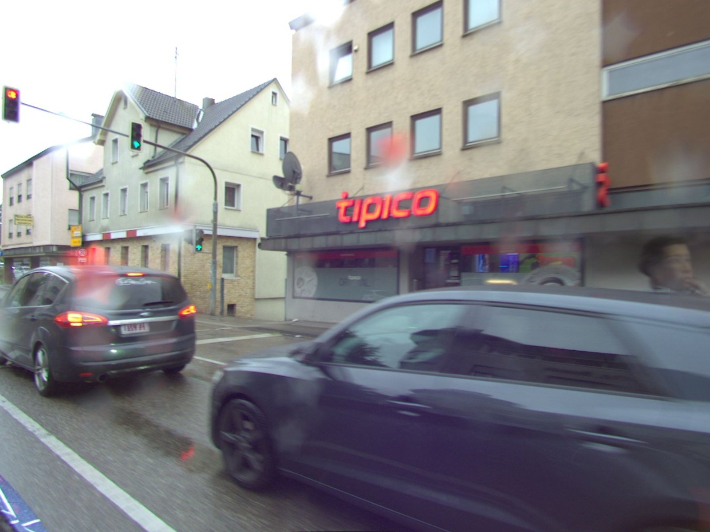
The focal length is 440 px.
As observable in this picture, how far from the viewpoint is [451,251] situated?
37.7 ft

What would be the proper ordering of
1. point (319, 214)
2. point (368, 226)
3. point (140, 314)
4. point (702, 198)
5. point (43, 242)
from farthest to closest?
point (43, 242) > point (319, 214) > point (368, 226) > point (702, 198) > point (140, 314)

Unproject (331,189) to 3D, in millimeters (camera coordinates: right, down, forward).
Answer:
(-717, -2254, 13391)

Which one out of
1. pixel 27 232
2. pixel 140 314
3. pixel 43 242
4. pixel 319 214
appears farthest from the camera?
pixel 27 232

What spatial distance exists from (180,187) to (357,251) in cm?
1006

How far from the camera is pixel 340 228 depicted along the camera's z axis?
11667mm

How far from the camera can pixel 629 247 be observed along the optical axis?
28.0 ft

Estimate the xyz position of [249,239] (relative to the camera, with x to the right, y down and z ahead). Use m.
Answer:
(-4.99, -1.23, 20.77)

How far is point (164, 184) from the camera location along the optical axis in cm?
2017

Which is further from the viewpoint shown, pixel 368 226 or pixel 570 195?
pixel 368 226

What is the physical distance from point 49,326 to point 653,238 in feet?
31.6

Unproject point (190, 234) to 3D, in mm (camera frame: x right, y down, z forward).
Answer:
(-6096, -1134, 16265)

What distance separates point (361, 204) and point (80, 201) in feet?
72.0

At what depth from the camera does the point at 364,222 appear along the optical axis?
11112 millimetres

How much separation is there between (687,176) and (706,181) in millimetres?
288

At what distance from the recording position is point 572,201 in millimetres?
8170

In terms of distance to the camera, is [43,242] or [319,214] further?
[43,242]

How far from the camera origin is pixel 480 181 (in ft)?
32.9

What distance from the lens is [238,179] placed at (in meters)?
20.5

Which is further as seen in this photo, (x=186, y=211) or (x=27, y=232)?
(x=27, y=232)

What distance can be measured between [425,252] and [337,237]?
2415 mm

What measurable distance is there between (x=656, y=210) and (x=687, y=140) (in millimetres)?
1780

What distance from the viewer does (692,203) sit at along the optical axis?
6896 mm
